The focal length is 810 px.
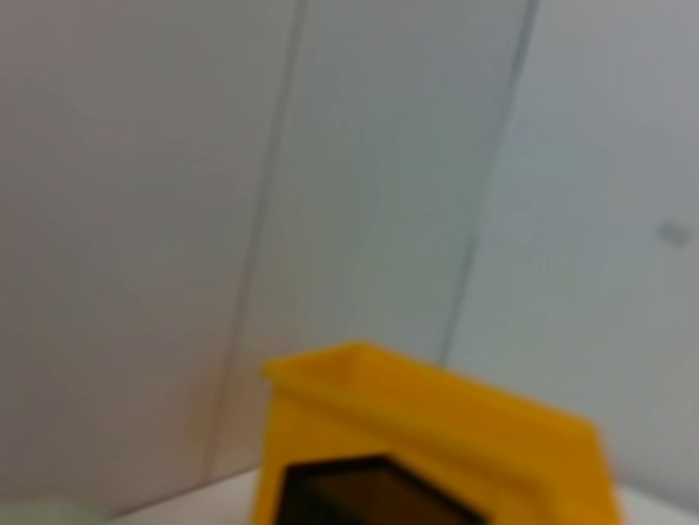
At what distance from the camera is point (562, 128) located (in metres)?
0.871

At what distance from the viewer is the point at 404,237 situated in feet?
2.505

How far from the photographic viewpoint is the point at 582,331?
0.866 m

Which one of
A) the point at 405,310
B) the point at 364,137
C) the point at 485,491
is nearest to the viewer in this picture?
the point at 485,491

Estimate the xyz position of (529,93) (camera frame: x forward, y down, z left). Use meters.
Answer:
(0.886, -0.183, -0.195)

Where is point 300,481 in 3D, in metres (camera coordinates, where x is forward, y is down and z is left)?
(0.369, 0.100, 0.022)

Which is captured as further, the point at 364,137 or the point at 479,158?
the point at 479,158

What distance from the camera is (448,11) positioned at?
0.718 meters

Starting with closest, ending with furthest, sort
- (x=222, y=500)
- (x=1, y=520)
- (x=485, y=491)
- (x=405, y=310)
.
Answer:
(x=1, y=520) < (x=485, y=491) < (x=222, y=500) < (x=405, y=310)

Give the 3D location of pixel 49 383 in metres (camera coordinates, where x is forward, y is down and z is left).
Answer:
(0.440, 0.066, 0.163)

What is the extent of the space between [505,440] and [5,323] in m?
0.340

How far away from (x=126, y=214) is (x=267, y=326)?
0.178 meters

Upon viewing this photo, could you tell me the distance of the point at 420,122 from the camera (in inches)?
28.66

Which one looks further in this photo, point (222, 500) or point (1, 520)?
point (222, 500)

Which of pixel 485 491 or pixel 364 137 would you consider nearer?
pixel 485 491

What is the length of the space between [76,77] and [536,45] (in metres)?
0.603

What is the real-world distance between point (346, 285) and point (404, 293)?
0.399 ft

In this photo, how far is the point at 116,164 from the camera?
17.17 inches

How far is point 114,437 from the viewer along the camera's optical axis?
494 millimetres

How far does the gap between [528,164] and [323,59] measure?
381 mm

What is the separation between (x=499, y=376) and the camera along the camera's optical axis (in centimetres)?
90.9

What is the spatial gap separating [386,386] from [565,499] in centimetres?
14.8

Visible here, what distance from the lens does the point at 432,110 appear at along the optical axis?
743 millimetres
